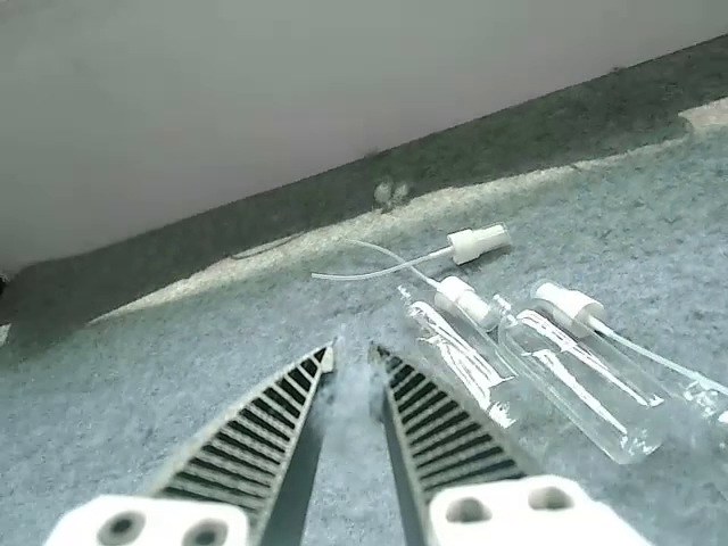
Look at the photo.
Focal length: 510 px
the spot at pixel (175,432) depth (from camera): 35.6cm
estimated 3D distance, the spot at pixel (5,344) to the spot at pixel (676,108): 65.2cm
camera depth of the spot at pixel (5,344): 51.4cm
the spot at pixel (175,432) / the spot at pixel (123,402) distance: 6.8cm
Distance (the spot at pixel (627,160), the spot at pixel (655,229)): 8.0cm
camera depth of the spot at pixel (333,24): 44.3cm
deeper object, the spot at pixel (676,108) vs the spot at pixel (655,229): the spot at pixel (676,108)
